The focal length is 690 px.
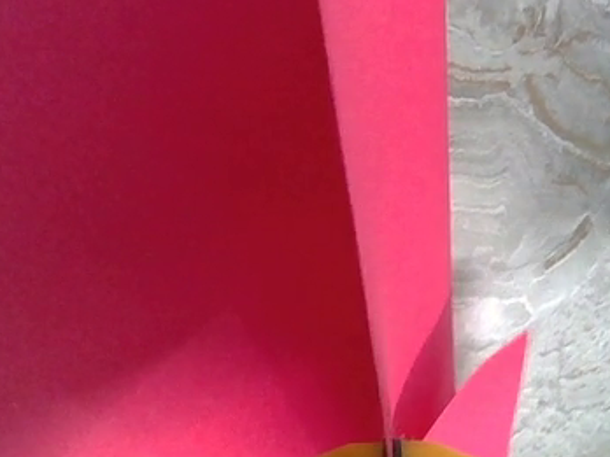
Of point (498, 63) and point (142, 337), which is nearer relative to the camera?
point (142, 337)

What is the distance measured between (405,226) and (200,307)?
47mm

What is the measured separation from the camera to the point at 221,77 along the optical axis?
0.107m

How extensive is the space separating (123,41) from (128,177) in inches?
0.76

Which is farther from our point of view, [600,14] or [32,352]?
[600,14]

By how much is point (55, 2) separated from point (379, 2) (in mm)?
57

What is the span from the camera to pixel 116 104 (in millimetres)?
100

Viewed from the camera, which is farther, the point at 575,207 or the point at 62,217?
the point at 575,207

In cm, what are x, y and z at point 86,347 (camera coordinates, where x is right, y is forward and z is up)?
(-3.2, 10.5, -1.7)

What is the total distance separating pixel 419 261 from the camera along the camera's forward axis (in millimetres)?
145

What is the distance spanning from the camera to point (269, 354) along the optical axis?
123 millimetres

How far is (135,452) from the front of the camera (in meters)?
0.113

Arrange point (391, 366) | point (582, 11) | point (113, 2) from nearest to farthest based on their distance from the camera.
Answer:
point (113, 2) → point (391, 366) → point (582, 11)

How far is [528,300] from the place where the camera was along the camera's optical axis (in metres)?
0.175

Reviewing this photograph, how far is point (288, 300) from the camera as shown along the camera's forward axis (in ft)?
0.403

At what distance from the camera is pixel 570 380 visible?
195mm

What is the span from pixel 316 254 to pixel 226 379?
1.04 inches

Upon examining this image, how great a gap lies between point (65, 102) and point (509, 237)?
0.359ft

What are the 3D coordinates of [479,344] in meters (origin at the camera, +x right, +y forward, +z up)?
(0.043, 0.166, -0.028)

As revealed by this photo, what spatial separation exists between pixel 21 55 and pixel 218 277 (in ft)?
0.143

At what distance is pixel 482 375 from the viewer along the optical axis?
16.8 centimetres

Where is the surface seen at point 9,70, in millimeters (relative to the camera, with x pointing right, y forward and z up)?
(-37, 92, 20)

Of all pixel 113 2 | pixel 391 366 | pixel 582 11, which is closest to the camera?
pixel 113 2
